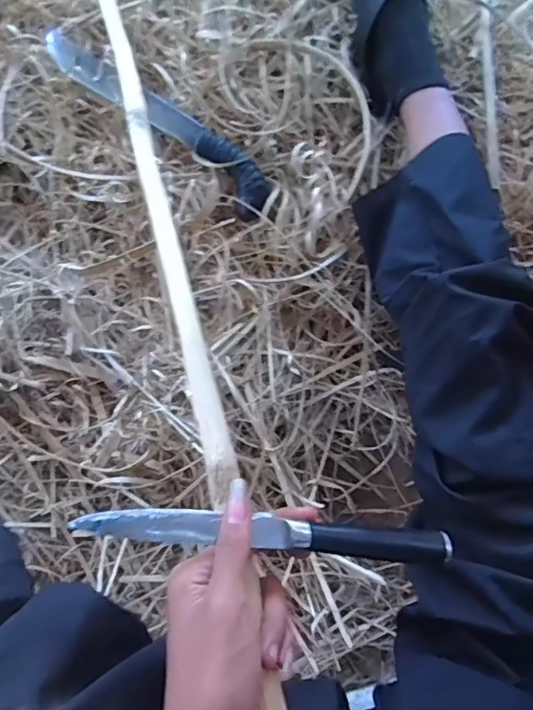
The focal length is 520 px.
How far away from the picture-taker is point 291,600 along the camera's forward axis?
625 mm

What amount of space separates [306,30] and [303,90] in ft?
0.310

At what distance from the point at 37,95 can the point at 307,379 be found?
52.2 cm

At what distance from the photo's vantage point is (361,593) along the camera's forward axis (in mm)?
620

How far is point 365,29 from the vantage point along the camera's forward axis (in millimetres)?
681

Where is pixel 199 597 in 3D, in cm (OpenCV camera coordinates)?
(-3.6, 12.9, 27.9)

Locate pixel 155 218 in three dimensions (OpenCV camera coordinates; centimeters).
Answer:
(-9.4, -11.5, 44.3)

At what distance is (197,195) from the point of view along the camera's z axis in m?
0.664

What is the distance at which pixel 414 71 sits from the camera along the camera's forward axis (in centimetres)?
66.8

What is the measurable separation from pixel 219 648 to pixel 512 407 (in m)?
0.310

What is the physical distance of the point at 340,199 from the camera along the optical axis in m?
0.633

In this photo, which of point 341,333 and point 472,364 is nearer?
point 472,364

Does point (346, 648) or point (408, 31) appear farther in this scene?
point (408, 31)

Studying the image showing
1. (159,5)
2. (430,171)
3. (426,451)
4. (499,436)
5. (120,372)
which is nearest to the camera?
(499,436)

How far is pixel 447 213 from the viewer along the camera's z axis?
0.533 meters

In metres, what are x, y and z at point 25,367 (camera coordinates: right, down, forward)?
(-0.310, 0.016, 0.675)

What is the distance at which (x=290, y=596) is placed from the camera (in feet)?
2.051

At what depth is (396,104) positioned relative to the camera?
65.6 centimetres

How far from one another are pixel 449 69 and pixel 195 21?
0.350 metres

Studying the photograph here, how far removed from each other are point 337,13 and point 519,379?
0.532m

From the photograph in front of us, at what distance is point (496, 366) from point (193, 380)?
25.4cm

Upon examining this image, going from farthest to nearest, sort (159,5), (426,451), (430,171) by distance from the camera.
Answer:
(159,5), (430,171), (426,451)

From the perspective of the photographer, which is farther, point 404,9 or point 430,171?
point 404,9
